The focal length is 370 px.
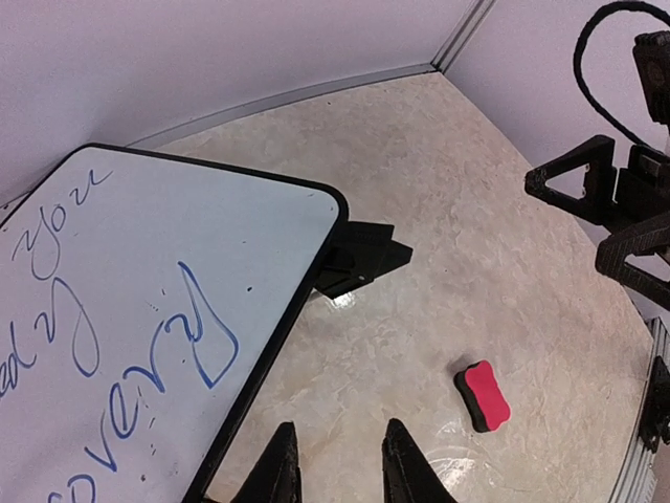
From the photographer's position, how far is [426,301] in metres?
0.377

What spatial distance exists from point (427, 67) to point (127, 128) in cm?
59.0

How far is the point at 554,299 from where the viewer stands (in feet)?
1.507

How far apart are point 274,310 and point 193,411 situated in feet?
0.202

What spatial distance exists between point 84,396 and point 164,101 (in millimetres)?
314

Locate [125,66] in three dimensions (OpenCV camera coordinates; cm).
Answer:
(-19.4, -17.1, 27.3)

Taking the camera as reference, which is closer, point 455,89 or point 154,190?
point 154,190

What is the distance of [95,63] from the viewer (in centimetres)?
24.5

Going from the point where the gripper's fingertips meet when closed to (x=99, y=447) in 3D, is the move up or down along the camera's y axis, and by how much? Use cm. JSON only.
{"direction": "down", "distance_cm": 4.0}

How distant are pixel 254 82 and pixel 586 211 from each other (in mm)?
391

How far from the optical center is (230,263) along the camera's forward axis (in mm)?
195

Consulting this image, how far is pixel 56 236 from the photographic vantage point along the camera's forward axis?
0.734ft

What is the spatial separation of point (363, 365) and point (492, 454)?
0.171m

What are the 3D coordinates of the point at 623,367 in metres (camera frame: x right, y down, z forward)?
(0.472, 0.189, 0.458)

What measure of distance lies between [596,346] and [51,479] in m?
0.628

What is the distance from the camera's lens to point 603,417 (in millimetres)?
392

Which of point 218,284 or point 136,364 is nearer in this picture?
point 136,364

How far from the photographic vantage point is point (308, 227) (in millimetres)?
207

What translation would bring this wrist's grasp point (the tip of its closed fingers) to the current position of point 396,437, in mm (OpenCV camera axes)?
(13, -6, -13)

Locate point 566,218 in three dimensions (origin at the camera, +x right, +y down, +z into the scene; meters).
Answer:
(0.419, -0.061, 0.580)

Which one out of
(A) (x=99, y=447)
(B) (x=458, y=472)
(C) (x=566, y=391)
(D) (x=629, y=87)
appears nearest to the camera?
(A) (x=99, y=447)

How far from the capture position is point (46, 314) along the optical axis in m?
0.179

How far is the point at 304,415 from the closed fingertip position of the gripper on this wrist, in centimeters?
20.3

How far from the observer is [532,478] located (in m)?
0.314

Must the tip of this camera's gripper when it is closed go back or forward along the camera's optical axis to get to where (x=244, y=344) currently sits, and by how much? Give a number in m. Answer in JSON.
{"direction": "forward", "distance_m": 0.070}

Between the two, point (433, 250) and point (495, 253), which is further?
point (495, 253)

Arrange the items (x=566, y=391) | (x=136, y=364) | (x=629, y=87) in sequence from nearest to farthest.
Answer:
(x=136, y=364) → (x=566, y=391) → (x=629, y=87)
